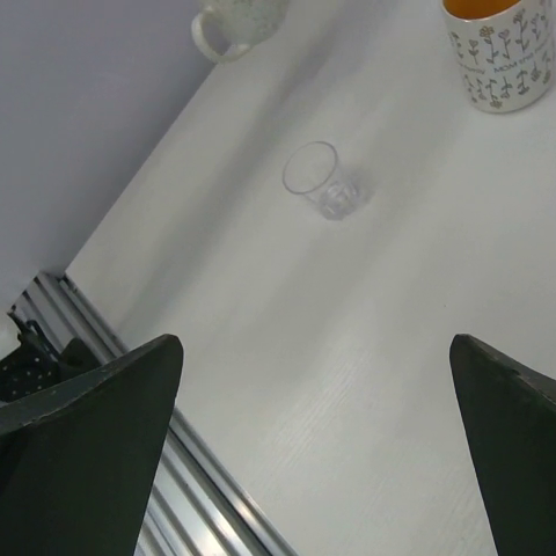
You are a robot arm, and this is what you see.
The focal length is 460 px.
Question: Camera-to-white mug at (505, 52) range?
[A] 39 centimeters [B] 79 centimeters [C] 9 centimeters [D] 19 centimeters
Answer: A

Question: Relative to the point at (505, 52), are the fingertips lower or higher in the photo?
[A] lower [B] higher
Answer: A

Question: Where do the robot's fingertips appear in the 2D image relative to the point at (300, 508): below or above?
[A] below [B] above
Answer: B

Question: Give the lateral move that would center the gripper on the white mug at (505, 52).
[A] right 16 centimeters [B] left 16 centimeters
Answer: A

